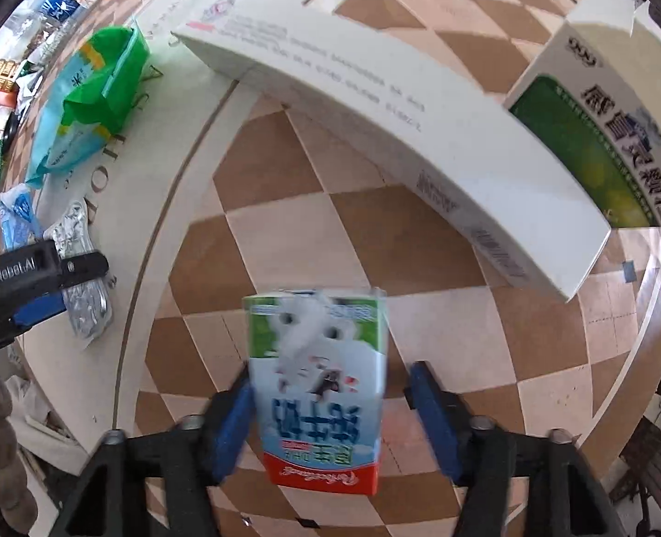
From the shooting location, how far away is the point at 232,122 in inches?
5.63

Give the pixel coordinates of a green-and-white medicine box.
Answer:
(615, 131)

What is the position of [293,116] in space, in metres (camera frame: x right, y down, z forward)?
(-0.020, -0.081, 0.136)

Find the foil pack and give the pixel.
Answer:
(79, 238)

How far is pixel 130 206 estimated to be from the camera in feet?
0.520

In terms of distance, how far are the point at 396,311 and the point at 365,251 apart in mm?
32

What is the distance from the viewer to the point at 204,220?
147 millimetres

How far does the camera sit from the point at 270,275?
0.140 metres

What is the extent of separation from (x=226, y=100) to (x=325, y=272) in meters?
0.121

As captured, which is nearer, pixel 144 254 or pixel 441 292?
pixel 441 292

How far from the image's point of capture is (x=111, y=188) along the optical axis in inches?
6.43

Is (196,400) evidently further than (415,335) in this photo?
Yes

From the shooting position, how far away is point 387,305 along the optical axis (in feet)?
0.430

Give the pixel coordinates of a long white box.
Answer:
[407,131]

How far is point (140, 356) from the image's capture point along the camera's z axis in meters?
0.161

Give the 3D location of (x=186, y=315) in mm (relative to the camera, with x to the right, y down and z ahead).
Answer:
(-85, 26, 151)

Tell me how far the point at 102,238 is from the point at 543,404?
0.316m

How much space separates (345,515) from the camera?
138mm

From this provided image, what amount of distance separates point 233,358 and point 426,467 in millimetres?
128
